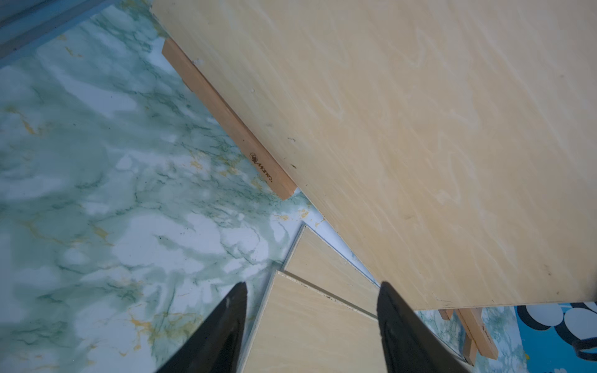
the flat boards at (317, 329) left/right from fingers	right 10 millimeters
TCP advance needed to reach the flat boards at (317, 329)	87 millimeters
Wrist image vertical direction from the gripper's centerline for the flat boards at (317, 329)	down
